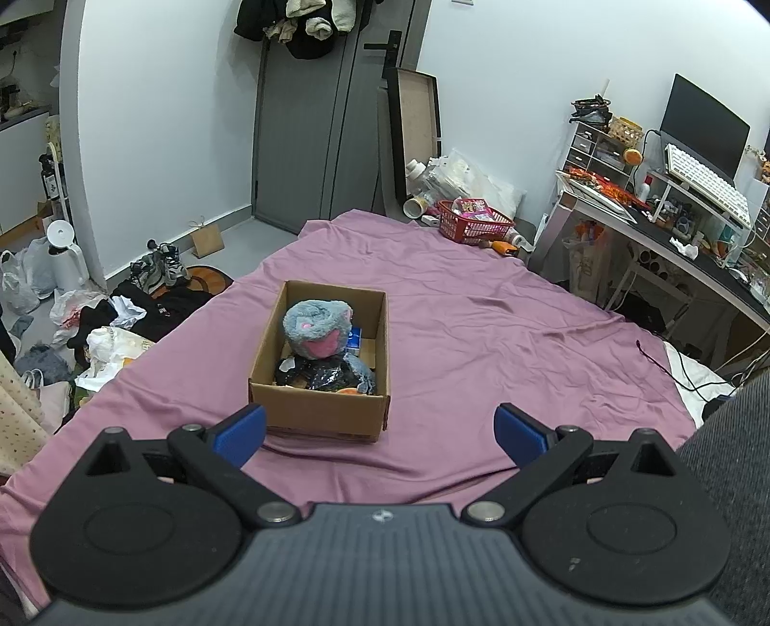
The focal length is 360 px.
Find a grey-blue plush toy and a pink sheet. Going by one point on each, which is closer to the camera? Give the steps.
Grey-blue plush toy: at (316, 327), depth ≈ 45.3 cm
Pink sheet: at (482, 333), depth ≈ 61.8 cm
Depths: 45.3 < 61.8
Answer: grey-blue plush toy
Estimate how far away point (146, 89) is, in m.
0.899
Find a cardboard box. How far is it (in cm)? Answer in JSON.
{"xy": [325, 413], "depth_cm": 39.0}
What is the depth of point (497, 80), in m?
0.998
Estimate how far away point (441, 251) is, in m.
0.820
